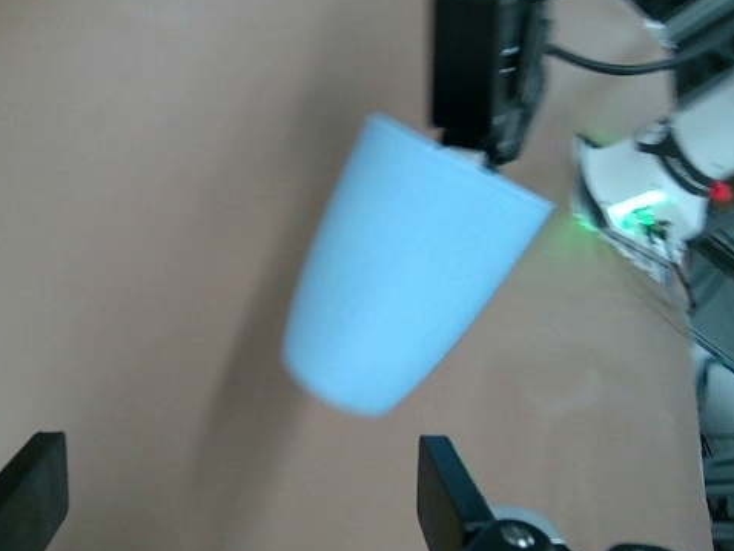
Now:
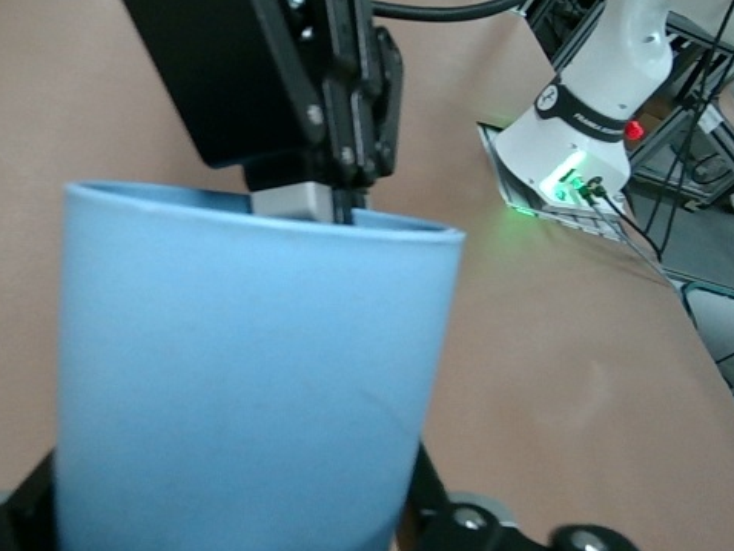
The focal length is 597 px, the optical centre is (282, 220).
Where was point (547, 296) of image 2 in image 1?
[575, 303]
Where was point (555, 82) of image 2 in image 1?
[663, 121]
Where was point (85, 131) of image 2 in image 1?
[246, 23]
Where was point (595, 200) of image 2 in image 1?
[654, 240]
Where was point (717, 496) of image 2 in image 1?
[646, 507]
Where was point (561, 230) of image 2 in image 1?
[612, 254]
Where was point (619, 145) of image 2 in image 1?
[700, 199]
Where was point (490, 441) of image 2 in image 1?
[481, 389]
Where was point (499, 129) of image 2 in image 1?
[594, 146]
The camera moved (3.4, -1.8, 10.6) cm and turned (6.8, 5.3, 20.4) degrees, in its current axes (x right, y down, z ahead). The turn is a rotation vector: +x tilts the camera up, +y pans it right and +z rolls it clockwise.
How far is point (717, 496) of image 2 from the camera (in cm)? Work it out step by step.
Same point in image 1: (646, 507)
Lens distortion: small
Corrected for the turn = (646, 507) rotated by (-6.8, -5.3, -20.4) degrees = (678, 440)
Shift in y = 440 - 496 = -56 px
Pixels from centre = 440 - 220 = 220 px
Depth = (focal length × move down - pixels from centre × move ahead) / shift = (597 × (-1.8) - 220 × 10.6) / (-56) = (-1074.6 - 2332) / (-56) = -3406.6 / (-56) = 60.8 cm
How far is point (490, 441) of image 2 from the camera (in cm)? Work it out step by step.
Same point in image 1: (481, 389)
Lens distortion: small
Corrected for the turn = (481, 389) rotated by (-6.8, -5.3, -20.4) degrees = (486, 388)
Shift in y = 388 - 441 = -53 px
Pixels from centre = 388 - 220 = 168 px
Depth = (focal length × move down - pixels from centre × move ahead) / shift = (597 × (-1.8) - 168 × 10.6) / (-53) = (-1074.6 - 1780.8) / (-53) = -2855.4 / (-53) = 53.9 cm
